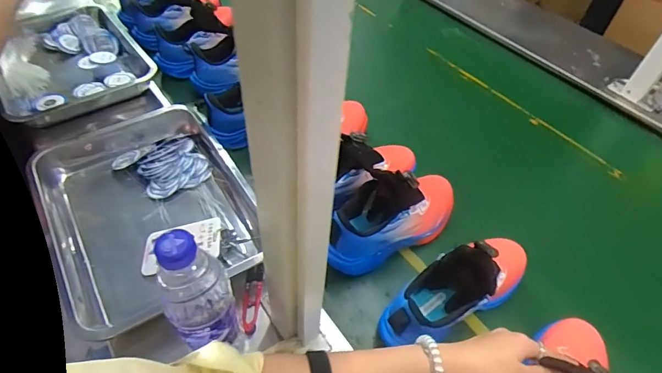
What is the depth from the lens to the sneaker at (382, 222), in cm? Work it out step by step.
Opposite edges: (327, 254), (453, 191)
Actual span across the view ≈ 20.5 cm
Span in the image = √((453 - 327)² + (254 - 191)²) = 141 px
Focal length ≈ 400 px
Distance from the camera = focal length × actual span / span in the image = 400 × 20.5 / 141 = 58.2 cm
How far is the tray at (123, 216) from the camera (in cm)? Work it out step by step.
Opposite edges: (55, 256), (251, 190)
Actual span across the view ≈ 30.2 cm
Span in the image = √((251 - 55)² + (256 - 190)²) = 207 px
Distance from the camera = focal length × actual span / span in the image = 400 × 30.2 / 207 = 58.4 cm
